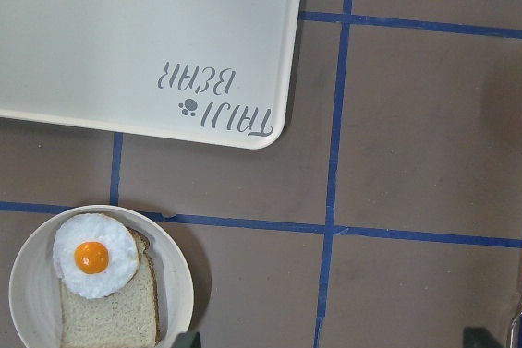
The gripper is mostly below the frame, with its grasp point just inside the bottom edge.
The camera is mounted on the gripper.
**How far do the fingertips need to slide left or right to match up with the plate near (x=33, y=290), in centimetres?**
left by 30.6

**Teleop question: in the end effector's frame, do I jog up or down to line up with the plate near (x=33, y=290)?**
down

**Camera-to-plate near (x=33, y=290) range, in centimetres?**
47.1

